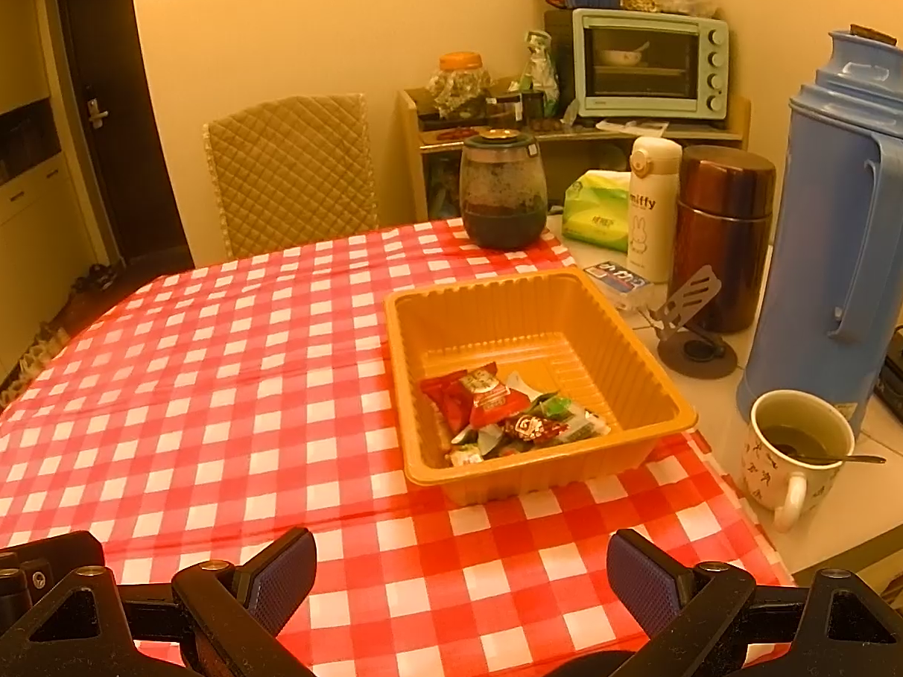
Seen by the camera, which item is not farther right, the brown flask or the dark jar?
the dark jar
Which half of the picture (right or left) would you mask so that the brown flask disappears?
right
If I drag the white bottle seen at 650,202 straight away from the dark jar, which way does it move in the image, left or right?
right
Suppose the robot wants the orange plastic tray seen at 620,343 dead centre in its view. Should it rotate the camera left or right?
right
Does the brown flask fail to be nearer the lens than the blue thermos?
yes
